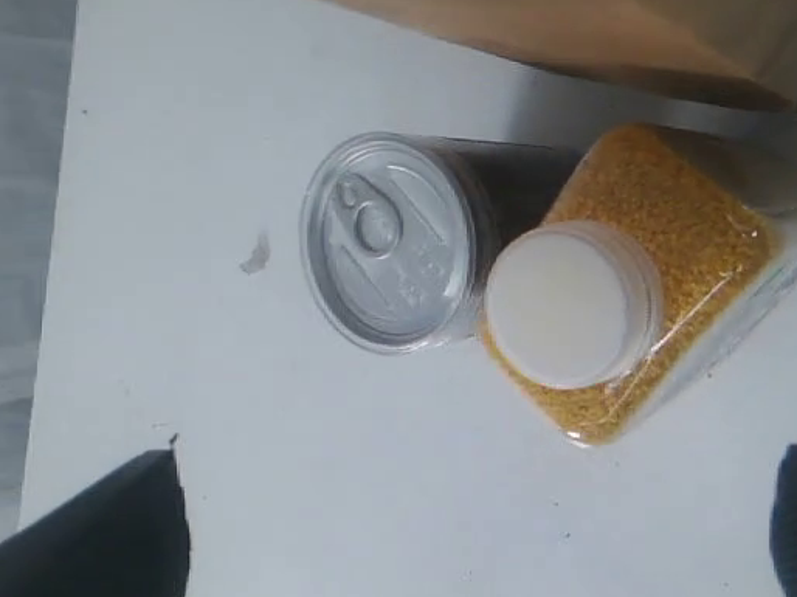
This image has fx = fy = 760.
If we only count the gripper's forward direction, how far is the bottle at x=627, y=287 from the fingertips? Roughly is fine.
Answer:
6 centimetres
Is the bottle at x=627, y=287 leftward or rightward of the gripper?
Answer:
right
